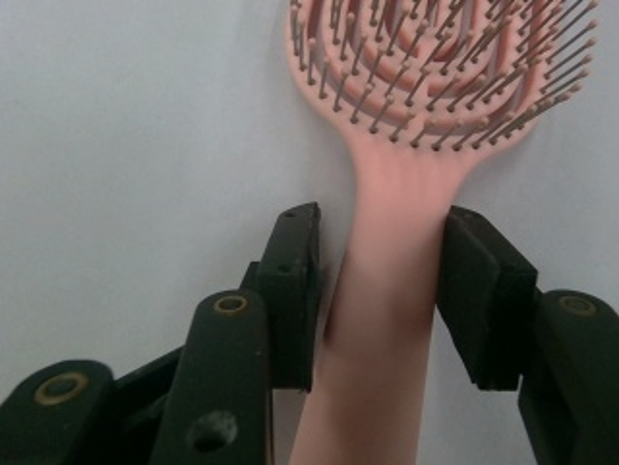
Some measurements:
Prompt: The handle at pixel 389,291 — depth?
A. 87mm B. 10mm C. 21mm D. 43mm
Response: A

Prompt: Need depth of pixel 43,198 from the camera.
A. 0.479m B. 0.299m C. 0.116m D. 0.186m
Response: C

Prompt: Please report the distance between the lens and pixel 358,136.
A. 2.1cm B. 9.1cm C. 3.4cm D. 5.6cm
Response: B

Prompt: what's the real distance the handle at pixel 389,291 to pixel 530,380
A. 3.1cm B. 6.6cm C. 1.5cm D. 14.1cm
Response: A

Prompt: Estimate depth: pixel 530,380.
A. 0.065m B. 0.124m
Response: A

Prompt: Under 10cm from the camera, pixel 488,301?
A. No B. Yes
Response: B

